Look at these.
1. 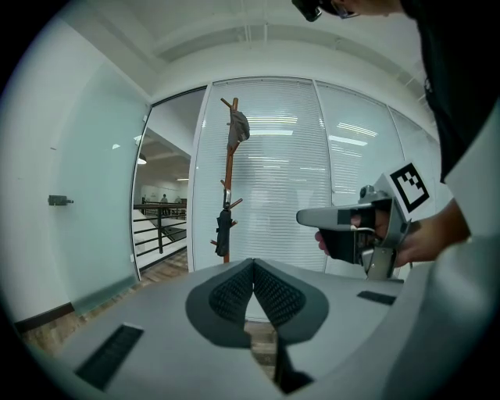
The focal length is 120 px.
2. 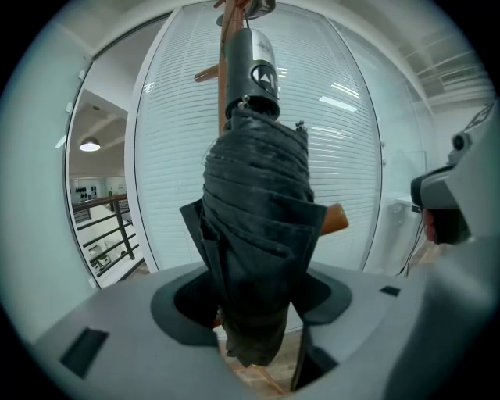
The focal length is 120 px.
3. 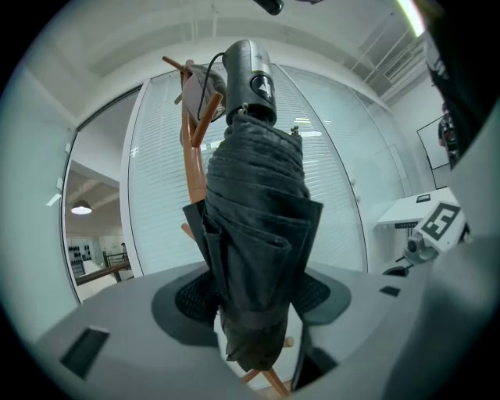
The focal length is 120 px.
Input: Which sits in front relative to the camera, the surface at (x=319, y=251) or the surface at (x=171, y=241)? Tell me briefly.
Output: The closer one is the surface at (x=171, y=241).
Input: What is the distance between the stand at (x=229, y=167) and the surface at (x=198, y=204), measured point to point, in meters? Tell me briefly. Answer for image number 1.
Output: Somewhere around 0.456 meters.
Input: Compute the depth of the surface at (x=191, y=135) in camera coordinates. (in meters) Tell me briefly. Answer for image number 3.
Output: I'd estimate 0.176 meters.
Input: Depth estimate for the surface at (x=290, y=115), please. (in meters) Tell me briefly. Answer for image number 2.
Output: It's about 0.342 meters away.
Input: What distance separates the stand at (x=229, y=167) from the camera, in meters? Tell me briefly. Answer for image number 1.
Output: It's 0.596 meters away.
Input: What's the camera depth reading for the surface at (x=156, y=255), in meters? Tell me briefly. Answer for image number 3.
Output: 0.356 meters.
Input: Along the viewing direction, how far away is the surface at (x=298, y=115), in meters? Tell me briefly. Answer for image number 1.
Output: It's roughly 0.820 meters from the lens.
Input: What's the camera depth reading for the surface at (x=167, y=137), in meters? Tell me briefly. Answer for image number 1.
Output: The camera is 1.653 meters from the surface at (x=167, y=137).
